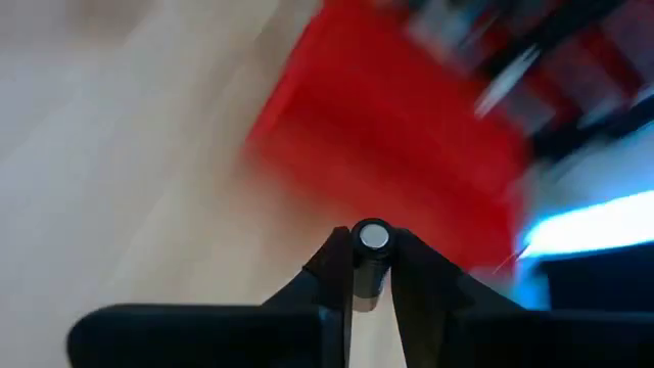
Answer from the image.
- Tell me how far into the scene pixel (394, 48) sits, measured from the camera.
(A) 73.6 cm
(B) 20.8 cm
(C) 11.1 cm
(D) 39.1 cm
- D
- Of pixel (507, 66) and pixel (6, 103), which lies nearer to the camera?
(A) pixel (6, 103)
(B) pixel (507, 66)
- A
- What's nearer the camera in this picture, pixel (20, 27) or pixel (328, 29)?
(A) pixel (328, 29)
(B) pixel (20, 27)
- B
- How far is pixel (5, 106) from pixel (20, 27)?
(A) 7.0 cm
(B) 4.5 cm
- A
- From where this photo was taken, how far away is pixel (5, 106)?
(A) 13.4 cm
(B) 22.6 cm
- B
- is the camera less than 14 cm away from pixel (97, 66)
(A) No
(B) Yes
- A
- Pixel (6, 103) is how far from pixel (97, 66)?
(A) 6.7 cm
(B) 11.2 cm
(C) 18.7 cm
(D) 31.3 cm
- A
